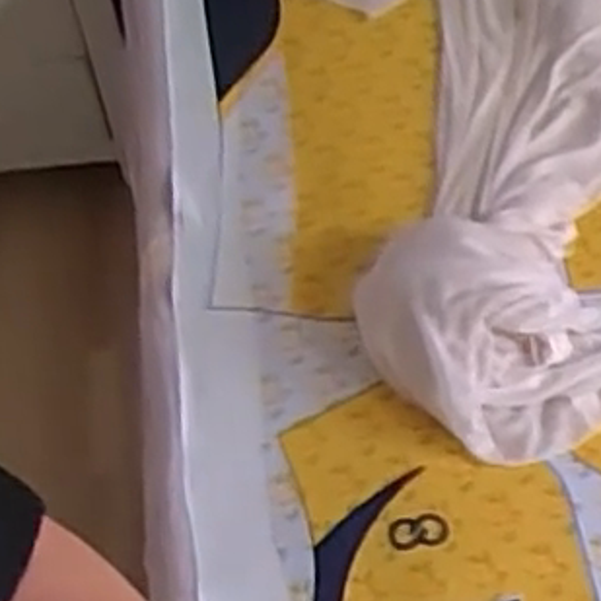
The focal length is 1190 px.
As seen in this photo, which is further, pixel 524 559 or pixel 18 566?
pixel 524 559

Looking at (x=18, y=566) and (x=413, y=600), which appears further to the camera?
(x=413, y=600)

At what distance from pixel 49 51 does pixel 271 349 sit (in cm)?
71.9

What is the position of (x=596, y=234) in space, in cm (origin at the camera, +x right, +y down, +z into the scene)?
(24.1, -5.3, 96.8)

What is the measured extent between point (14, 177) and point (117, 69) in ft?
0.948

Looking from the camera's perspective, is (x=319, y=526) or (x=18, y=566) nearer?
(x=18, y=566)

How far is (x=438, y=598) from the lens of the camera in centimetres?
80.7

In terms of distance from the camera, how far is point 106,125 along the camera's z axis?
161.7 cm

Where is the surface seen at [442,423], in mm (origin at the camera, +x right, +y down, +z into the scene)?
(107, 92, 883)

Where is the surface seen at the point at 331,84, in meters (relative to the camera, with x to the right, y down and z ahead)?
(0.030, -0.199, 1.122)

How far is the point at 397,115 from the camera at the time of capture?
1093 mm

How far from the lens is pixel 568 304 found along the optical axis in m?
0.901

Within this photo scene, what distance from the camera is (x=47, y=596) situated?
1.225 ft

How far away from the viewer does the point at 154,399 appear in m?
0.979

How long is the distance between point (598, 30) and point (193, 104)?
37.2cm

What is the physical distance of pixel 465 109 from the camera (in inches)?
42.30

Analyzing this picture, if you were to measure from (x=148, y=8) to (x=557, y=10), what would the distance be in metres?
0.426

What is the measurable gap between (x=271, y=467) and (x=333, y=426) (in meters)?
0.057

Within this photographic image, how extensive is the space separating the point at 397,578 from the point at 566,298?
0.251 metres

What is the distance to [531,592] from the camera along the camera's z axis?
0.811m

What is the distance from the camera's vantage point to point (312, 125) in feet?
3.673
